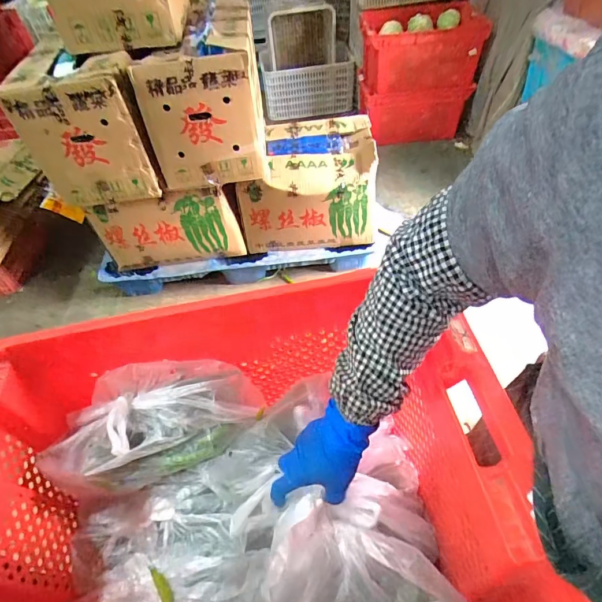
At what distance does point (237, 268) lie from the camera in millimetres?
1664

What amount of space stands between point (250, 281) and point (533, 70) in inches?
61.58

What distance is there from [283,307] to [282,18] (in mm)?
2535

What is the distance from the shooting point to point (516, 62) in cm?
192.7

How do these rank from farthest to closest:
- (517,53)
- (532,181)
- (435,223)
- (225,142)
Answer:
(517,53) > (225,142) > (435,223) > (532,181)

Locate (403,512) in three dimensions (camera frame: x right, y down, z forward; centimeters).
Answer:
(13.1, 27.1, 52.0)

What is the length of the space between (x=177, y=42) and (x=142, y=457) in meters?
1.214

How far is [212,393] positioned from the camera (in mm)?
571

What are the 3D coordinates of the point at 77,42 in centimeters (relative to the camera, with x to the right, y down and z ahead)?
(-64.8, -74.8, 117.4)

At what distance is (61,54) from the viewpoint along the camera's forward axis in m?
1.208

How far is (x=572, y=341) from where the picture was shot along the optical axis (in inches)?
8.13

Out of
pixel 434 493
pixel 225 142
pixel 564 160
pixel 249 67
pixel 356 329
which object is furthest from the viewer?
pixel 225 142

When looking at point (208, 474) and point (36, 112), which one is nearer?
point (208, 474)

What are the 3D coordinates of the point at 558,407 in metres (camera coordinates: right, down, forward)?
(0.193, 0.080, 0.304)

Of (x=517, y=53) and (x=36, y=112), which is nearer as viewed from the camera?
(x=36, y=112)

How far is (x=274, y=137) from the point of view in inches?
61.83

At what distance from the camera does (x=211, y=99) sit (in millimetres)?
1166

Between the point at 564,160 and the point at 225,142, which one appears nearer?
the point at 564,160

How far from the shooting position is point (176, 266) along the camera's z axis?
1.660 meters

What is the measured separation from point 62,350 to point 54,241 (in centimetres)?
150.4

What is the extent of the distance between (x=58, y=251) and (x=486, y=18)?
7.844ft

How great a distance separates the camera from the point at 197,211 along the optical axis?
1472 millimetres

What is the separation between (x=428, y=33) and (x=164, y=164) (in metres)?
1.880
